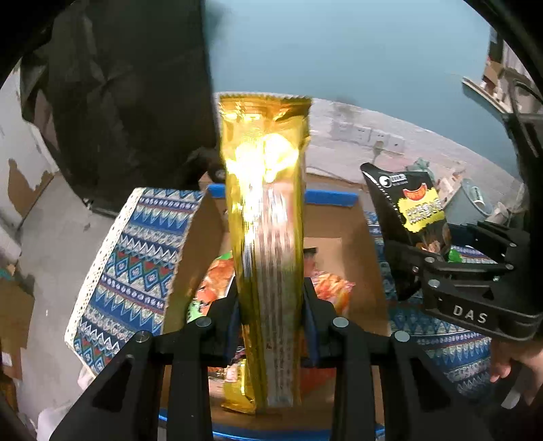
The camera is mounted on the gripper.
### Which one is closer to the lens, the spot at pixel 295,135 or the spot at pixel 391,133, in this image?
spot at pixel 295,135

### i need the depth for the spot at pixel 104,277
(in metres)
0.302

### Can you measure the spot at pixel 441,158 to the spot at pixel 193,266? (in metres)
1.078

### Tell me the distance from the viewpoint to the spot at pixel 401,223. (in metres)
0.131

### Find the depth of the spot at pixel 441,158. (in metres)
0.694

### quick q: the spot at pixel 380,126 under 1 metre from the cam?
Yes

